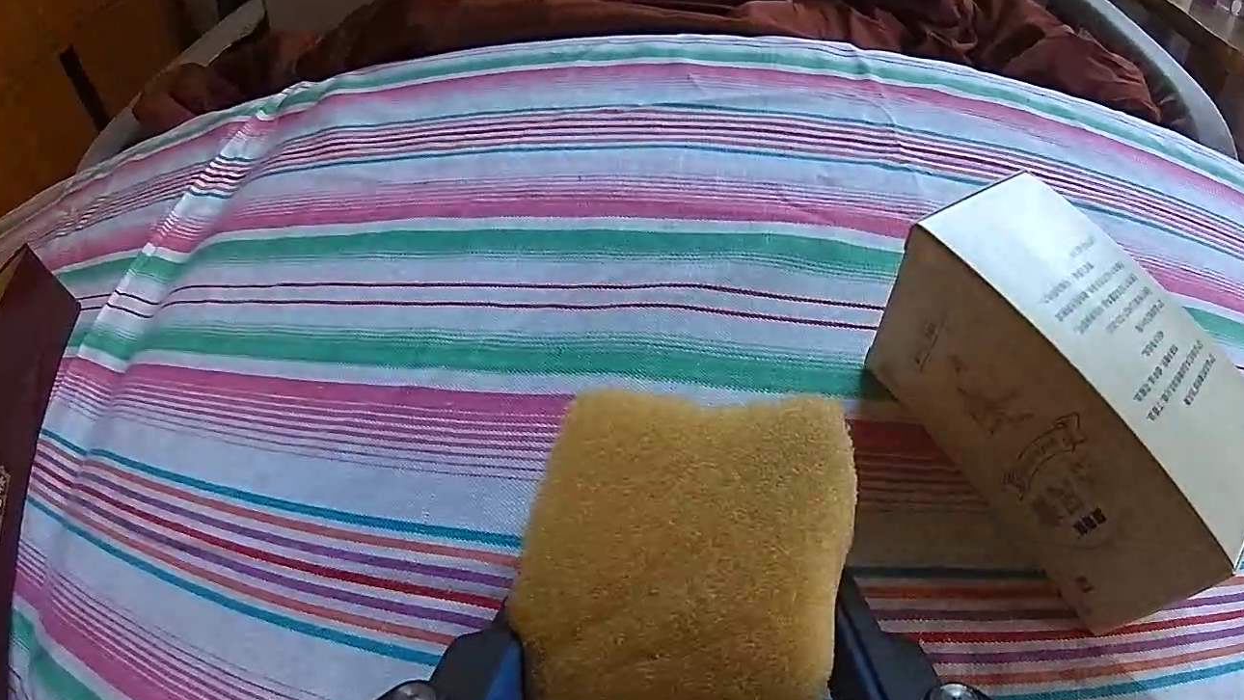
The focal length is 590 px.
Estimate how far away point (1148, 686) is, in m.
0.104
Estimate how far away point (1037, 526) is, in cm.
11.9
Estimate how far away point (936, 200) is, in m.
0.186
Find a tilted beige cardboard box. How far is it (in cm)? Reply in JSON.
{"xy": [1068, 406], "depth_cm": 9.6}
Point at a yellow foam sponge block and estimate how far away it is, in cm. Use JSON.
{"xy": [685, 561], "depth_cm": 9.2}
